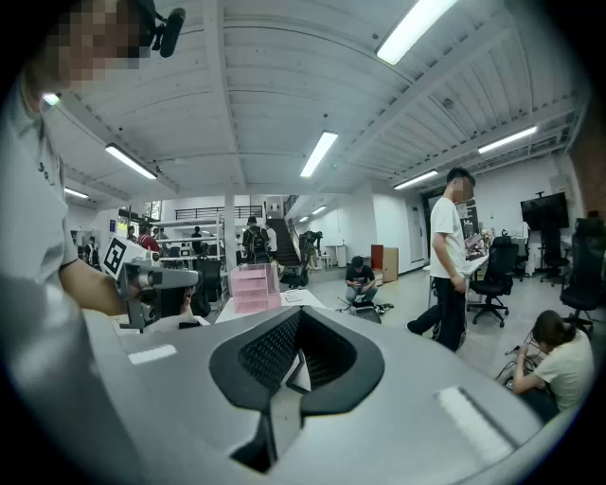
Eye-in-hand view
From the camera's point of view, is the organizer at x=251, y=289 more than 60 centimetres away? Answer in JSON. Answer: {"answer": true}
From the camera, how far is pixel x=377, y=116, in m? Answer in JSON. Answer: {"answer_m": 1.544}
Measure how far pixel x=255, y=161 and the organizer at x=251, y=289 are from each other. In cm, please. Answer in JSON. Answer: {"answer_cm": 265.2}
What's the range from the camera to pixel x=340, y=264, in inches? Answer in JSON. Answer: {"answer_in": 184.6}
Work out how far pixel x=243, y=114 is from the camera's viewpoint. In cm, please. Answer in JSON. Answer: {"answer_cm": 144.9}
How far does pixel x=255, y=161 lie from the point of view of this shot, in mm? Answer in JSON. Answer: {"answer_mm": 2631}
